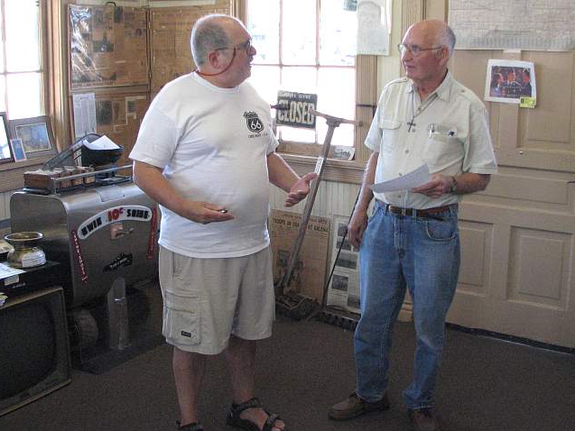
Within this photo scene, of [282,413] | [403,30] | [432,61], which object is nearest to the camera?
[432,61]

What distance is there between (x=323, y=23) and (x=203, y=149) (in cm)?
181

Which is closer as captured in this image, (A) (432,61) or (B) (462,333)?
(A) (432,61)

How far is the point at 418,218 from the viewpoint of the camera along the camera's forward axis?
8.44 feet

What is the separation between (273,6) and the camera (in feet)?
13.4

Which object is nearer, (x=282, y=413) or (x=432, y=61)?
(x=432, y=61)

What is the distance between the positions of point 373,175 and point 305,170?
4.36ft

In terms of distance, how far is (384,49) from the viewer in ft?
12.1

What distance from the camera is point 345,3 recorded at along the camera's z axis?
3.83 meters

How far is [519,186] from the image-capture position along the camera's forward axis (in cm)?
351

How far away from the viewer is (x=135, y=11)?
4426mm

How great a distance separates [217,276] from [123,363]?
1179mm

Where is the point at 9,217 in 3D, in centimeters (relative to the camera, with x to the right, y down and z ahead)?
(-142, 1, 383)

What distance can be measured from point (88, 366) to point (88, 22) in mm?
1901

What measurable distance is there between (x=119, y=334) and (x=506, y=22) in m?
2.27

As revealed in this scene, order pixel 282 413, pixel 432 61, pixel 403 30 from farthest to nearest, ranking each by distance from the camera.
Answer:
pixel 403 30, pixel 282 413, pixel 432 61

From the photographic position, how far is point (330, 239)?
4074 millimetres

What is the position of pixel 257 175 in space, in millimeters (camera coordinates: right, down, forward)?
(-99, -133, 2496)

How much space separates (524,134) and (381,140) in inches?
42.4

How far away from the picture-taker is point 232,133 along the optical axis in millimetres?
2410

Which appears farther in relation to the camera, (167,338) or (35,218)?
(35,218)

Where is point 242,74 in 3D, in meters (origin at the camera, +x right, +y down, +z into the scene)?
(-0.15, -0.46, 2.43)

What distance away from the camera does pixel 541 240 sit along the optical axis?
3.51m
